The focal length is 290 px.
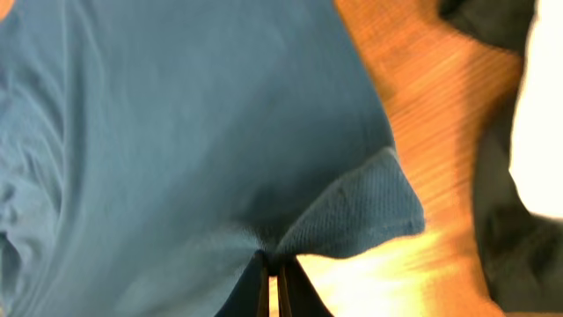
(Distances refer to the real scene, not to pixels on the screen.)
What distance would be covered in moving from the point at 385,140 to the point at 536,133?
0.313ft

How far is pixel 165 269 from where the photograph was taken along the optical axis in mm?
377

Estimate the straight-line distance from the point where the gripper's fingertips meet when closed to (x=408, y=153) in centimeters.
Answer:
17.6

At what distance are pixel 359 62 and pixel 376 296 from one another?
0.708ft

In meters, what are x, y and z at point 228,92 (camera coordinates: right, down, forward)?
(-0.049, -0.064, 0.279)

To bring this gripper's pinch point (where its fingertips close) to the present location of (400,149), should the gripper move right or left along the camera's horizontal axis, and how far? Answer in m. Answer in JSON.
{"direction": "right", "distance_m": 0.100}

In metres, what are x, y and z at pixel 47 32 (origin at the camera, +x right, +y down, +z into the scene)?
(-0.290, -0.157, 0.353)

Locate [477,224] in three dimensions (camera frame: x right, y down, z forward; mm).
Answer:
(155, 52, 221)

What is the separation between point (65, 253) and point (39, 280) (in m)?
0.119

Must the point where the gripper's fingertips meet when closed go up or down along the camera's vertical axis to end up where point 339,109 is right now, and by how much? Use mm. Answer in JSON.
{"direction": "up", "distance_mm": 76}

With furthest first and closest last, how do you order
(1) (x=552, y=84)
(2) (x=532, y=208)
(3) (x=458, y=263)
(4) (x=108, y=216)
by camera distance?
(4) (x=108, y=216)
(3) (x=458, y=263)
(2) (x=532, y=208)
(1) (x=552, y=84)

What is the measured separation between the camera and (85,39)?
33.1cm

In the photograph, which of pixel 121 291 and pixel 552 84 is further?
pixel 121 291

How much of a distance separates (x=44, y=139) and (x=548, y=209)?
1.878ft

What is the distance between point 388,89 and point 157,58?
0.765 ft

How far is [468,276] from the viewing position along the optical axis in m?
0.237

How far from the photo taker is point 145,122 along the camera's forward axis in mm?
330

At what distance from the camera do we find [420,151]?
0.745ft

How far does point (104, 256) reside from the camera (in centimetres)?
42.2

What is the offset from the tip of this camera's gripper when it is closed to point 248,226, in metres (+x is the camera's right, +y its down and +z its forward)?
(-0.033, 0.040, 0.215)

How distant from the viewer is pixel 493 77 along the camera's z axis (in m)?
0.198

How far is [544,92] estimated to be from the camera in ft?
0.573

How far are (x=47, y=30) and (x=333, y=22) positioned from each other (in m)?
0.359

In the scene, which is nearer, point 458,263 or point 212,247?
point 458,263

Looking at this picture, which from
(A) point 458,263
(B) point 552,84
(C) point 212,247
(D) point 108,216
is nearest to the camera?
(B) point 552,84

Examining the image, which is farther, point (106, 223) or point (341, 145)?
point (106, 223)

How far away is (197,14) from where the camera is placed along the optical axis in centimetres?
27.0
